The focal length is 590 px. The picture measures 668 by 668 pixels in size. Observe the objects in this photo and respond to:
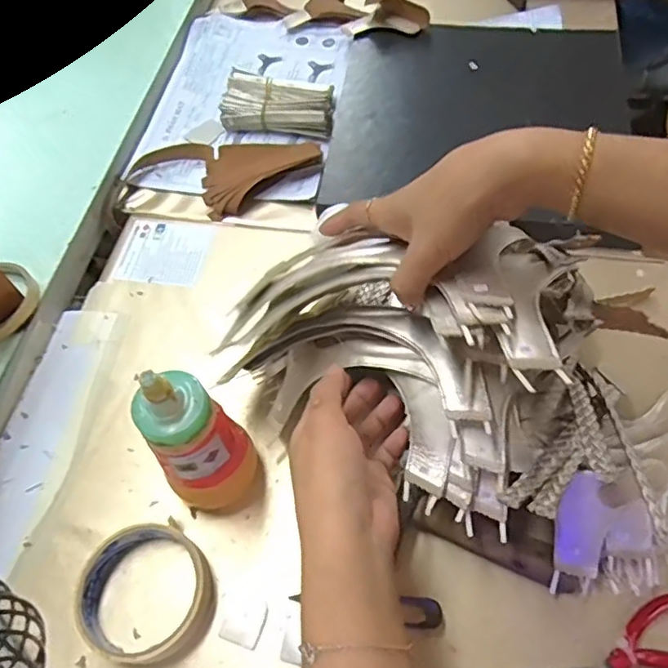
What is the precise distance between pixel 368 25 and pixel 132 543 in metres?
0.618

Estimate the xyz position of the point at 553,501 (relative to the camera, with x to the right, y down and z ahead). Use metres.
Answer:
(0.128, 0.098, 0.345)

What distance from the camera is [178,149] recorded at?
634mm

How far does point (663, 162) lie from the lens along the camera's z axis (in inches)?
11.19

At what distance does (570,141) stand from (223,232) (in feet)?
1.217

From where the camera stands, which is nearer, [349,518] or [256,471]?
[349,518]

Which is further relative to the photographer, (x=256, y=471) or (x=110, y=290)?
(x=110, y=290)

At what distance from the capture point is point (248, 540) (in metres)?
0.432

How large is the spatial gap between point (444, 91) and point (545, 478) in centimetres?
46.4

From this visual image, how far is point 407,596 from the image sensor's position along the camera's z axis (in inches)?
15.80

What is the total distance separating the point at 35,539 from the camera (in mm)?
443

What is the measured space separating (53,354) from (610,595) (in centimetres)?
48.4

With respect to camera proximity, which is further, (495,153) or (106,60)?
(106,60)

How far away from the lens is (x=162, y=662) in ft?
1.287

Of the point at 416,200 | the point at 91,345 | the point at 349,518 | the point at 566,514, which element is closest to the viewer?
the point at 349,518

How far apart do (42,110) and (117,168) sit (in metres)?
0.143

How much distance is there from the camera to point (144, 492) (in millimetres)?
454

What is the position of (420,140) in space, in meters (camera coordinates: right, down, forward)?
(0.090, -0.203, 0.616)

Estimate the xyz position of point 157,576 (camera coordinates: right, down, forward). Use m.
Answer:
(-0.126, 0.173, 0.421)

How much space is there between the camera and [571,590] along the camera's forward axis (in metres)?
0.394

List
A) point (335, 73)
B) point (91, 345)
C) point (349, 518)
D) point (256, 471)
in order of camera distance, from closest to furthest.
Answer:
point (349, 518) < point (256, 471) < point (91, 345) < point (335, 73)

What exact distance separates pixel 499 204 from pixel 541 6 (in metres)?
0.545

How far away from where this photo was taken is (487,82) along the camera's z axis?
0.662 meters
